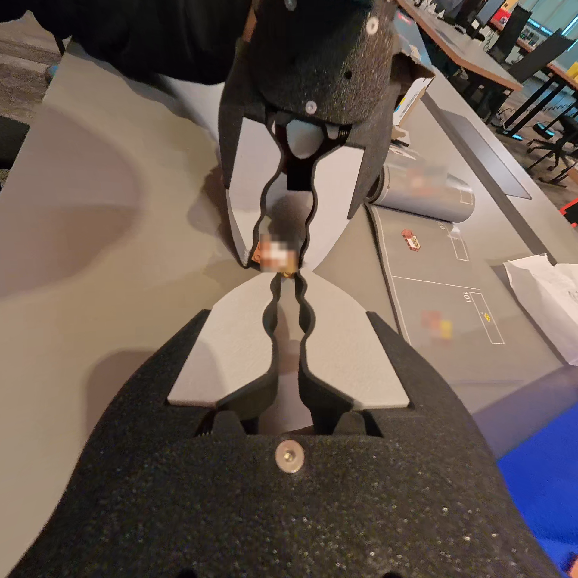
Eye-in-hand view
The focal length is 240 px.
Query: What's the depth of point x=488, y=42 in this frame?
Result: 363.7 centimeters.
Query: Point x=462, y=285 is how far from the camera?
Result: 25.6 centimeters.
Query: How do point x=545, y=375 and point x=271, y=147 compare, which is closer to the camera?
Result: Point x=271, y=147.
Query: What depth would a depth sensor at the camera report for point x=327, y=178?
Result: 14.8 centimeters.
